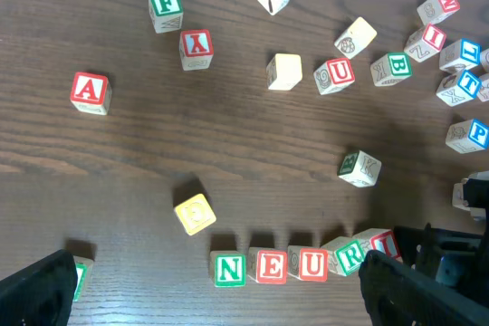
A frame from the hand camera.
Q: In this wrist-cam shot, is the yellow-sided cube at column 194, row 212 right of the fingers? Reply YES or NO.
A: NO.
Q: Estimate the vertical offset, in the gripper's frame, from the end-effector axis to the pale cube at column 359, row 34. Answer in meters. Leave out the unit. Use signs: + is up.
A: 0.057
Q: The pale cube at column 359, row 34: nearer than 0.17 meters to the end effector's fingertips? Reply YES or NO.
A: NO.
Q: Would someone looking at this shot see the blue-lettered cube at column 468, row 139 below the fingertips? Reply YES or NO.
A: NO.
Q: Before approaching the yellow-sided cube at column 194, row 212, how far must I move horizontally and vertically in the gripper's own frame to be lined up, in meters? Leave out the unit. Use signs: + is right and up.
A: -0.020, -0.092
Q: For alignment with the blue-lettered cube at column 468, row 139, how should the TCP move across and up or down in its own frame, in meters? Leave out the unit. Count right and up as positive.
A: 0.310, -0.058
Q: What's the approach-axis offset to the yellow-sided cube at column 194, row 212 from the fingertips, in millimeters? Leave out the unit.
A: 159
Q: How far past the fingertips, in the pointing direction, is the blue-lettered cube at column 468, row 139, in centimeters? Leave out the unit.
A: 26.4
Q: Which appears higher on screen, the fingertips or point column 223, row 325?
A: The fingertips.
